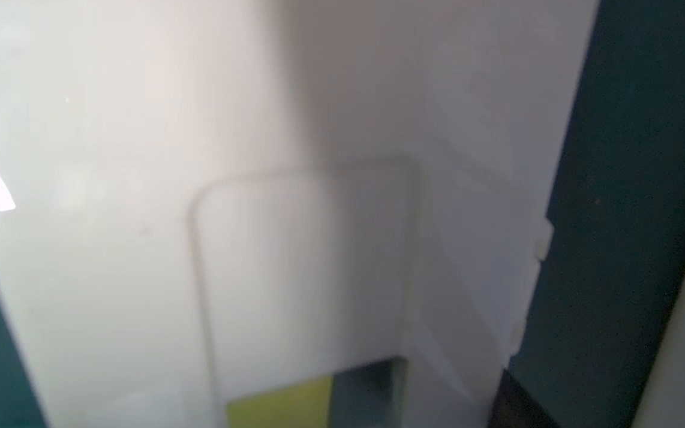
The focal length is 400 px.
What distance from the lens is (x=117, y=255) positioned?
5.2cm

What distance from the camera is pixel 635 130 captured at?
4.10 inches

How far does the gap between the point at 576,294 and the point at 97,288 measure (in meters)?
0.125

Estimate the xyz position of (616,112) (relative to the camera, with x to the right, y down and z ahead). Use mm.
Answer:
(63, -23, 100)

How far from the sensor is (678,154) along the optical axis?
11.3 cm

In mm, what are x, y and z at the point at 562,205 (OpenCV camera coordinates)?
(54, -3, 109)

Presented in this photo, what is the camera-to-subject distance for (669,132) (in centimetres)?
10.8

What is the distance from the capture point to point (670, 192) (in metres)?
0.119

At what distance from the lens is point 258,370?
0.218ft

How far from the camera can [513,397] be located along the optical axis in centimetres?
8.8

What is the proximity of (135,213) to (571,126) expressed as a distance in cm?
9.4

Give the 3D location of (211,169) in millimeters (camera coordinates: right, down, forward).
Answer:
(-18, -6, 52)

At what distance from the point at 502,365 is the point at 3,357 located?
100mm

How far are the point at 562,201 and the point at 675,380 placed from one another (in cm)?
8.7

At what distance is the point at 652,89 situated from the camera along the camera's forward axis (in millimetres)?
100

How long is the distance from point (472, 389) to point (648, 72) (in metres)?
0.077

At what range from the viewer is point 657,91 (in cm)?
10.1

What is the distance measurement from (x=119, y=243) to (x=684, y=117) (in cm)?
12.9
